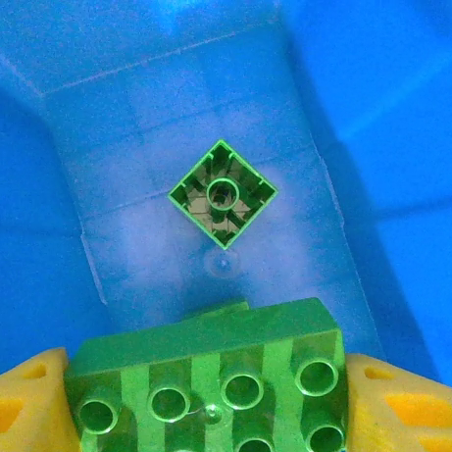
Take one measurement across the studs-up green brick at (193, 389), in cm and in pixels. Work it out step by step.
True size ≈ 5.9 cm
Endpoints: (69, 400), (345, 377)
Apparent size = √((345 − 69)² + (400 − 377)²) = 277 px
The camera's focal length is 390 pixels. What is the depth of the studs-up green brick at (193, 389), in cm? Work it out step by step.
Depth = focal length × true size / apparent size = 390 × 5.9 / 277 = 8.3 cm
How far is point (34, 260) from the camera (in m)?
0.135
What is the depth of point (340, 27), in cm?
14.1
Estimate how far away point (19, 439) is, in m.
0.063
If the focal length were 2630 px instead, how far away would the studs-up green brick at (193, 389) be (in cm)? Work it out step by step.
Depth = focal length × true size / apparent size = 2630 × 5.9 / 277 = 56.0 cm
